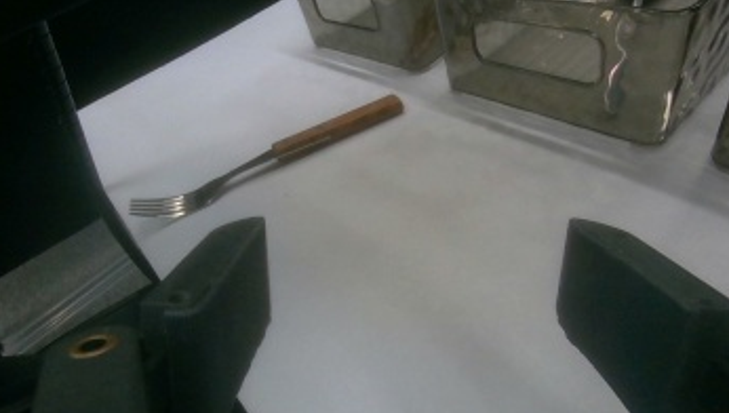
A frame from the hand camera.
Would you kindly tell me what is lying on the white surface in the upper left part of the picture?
It is a fork with metal tines and a brown handle.

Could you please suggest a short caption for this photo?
Fork on a white table near clear bins

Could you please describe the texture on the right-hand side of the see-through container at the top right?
It has a bumpy, dimpled pattern.

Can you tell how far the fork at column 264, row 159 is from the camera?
12.9 inches, roughly.

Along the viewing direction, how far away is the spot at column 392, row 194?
Its depth is about 10.9 inches.

